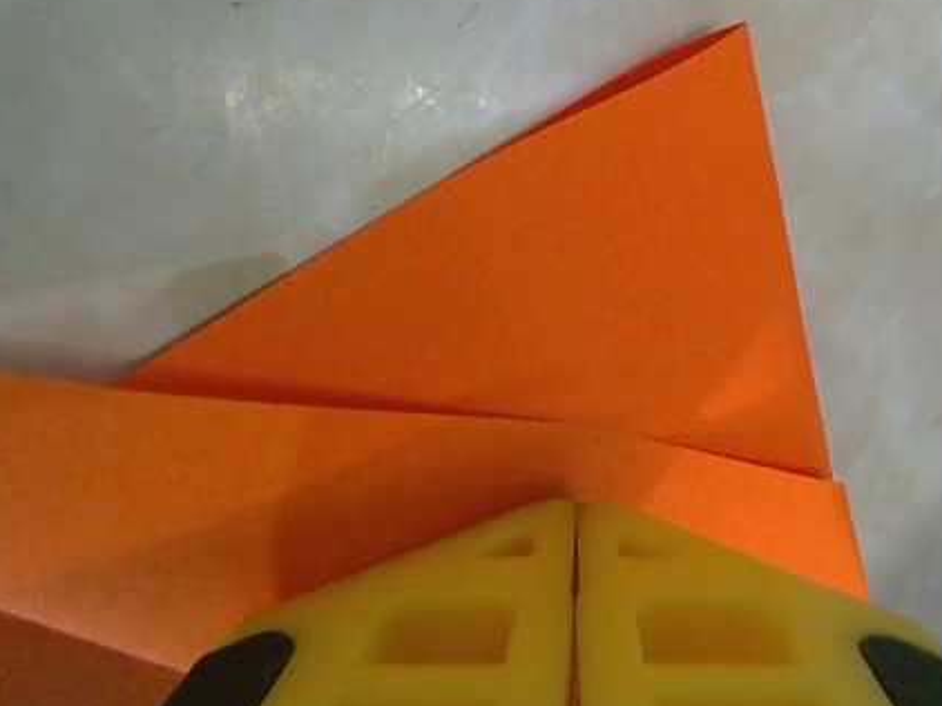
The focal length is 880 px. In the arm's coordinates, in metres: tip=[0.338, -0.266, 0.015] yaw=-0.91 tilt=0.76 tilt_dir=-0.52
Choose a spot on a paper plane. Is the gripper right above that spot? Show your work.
Paper plane: pixel (536, 329)
Where the gripper would land: (564, 538)
Offset right in the image ≈ -0.006 m
Offset up in the image ≈ 0.025 m
Image right, in the arm's axes = (cos(yaw), sin(yaw)) = (cos(-0.91), sin(-0.91)) = (0.614, -0.790)
Image up, in the arm's axes = (-sin(yaw), cos(yaw)) = (0.790, 0.614)
Move = offset right · image right + offset up · image up = -0.006 · (0.614, -0.790) + 0.025 · (0.790, 0.614) = (0.016, 0.020) m
Target = tip + move = (0.338, -0.266) + (0.016, 0.020) = (0.354, -0.246) m
Length of the move = √(0.016² + 0.020²) = 0.026 m
Lined up (within 0.02 m)? 0.026 ≥ 0.02, so no
